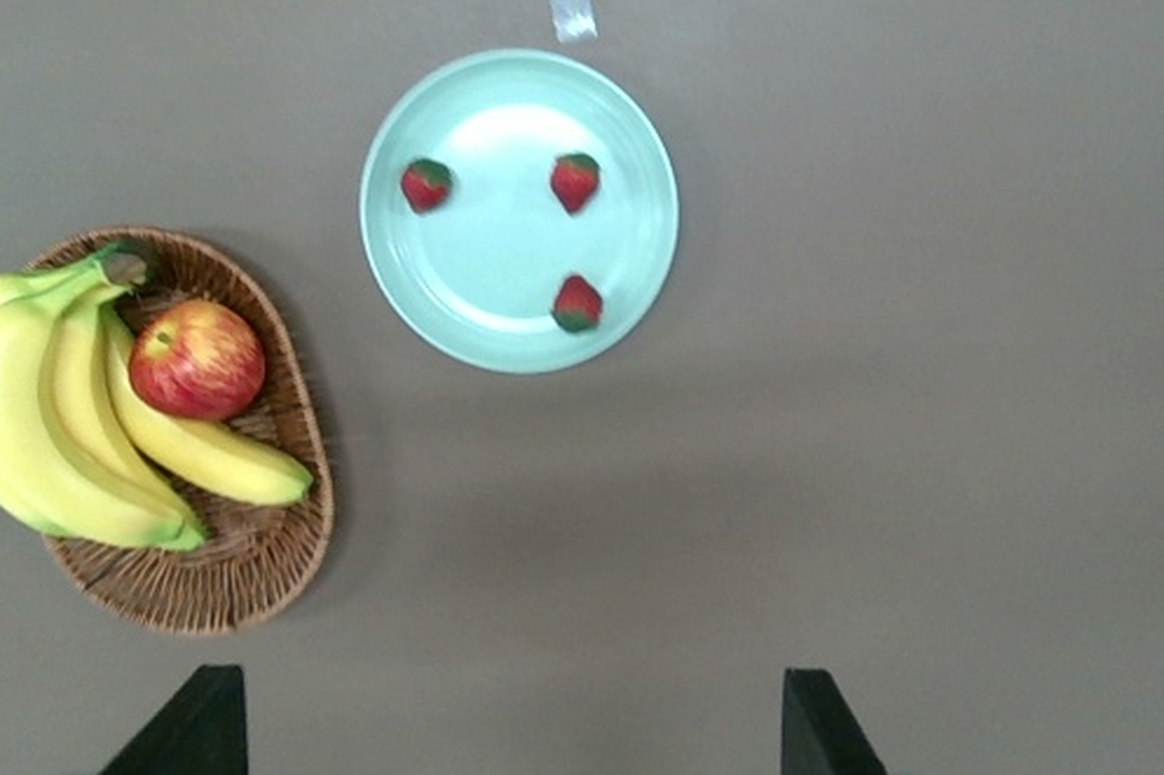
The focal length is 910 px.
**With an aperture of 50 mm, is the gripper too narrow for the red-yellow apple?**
Yes.

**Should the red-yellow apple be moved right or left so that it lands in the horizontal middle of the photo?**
right

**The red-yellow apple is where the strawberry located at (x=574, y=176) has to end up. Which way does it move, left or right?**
left

